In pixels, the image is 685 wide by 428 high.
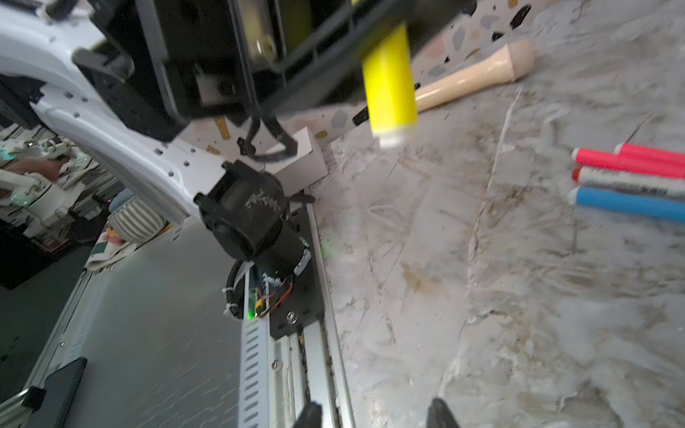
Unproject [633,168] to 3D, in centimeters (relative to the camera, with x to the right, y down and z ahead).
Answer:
(28.4, -4.1, 31.0)

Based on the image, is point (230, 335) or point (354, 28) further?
point (230, 335)

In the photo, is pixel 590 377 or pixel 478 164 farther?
pixel 478 164

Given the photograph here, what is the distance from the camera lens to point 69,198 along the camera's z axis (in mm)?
1159

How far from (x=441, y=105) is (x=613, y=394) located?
17.31 inches

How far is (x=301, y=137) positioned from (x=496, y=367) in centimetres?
46.2

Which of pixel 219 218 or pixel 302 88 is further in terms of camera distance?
pixel 219 218

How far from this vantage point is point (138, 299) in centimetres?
63.6

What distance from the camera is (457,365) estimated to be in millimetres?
291

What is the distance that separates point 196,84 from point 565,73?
51.2 cm

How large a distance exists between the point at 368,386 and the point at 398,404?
0.035 m

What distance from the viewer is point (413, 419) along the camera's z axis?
0.283 m

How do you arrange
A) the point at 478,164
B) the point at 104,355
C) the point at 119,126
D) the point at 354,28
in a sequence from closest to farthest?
1. the point at 354,28
2. the point at 119,126
3. the point at 478,164
4. the point at 104,355

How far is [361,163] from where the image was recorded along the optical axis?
1.853ft

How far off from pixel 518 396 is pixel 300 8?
0.283 metres

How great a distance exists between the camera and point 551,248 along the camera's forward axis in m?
0.313

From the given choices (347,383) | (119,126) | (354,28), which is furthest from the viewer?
(119,126)

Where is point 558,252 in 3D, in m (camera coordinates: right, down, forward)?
(0.206, 0.034, 0.308)

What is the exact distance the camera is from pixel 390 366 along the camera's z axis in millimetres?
323

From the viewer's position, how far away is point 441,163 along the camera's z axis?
18.50 inches

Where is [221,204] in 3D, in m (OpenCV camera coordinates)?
(-0.126, -0.010, 0.380)

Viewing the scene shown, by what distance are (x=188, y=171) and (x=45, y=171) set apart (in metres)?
1.123

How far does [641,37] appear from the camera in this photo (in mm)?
428
